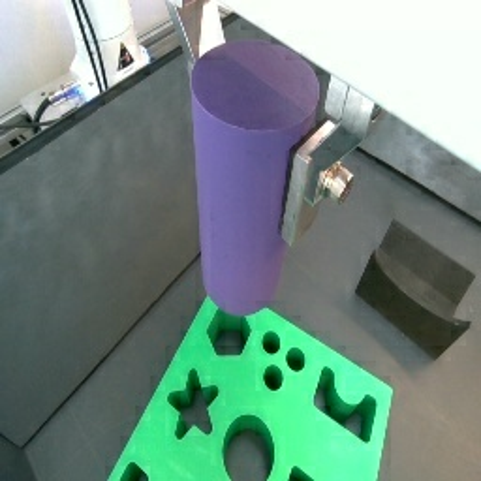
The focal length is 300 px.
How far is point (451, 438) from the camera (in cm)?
34.3
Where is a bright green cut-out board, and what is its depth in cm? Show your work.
Position in the image: (260, 376)
Edges: (156, 389), (389, 389)
Size in the image = 389 - 156 = 233 px
Physical size ~ 25.8 cm
Depth = focal length * physical size / size in the image = 300 * 25.8 / 233 = 33.2 cm
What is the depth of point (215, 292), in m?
0.190
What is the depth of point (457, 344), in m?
0.396
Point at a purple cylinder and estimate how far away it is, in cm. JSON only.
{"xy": [252, 100], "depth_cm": 12.3}
